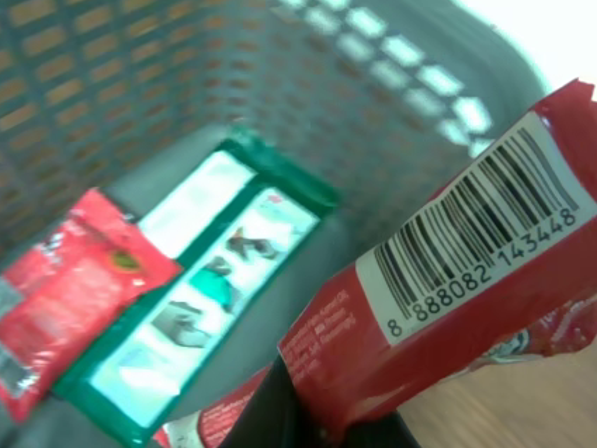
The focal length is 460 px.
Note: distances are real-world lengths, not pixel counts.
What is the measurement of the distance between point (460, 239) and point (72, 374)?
378 mm

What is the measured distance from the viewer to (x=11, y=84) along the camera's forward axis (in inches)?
11.82

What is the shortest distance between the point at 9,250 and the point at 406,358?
0.422m

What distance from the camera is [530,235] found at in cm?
6.4

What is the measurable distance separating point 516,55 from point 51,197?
384 millimetres

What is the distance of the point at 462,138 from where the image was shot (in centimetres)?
33.5

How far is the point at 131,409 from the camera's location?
1.201 ft

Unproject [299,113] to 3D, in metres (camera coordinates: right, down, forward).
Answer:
(0.002, -0.108, 0.442)

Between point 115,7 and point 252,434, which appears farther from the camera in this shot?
point 115,7

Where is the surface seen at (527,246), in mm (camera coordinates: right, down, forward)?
(33, 3, 64)

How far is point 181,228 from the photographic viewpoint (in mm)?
442

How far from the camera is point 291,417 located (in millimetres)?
70

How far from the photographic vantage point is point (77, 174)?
0.403 meters

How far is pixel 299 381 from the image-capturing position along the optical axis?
78 millimetres

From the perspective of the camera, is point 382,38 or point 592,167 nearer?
point 592,167

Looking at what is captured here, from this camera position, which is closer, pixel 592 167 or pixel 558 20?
pixel 592 167

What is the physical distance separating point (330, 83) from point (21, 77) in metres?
0.231

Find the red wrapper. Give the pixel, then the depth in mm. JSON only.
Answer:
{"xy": [495, 256], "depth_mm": 66}
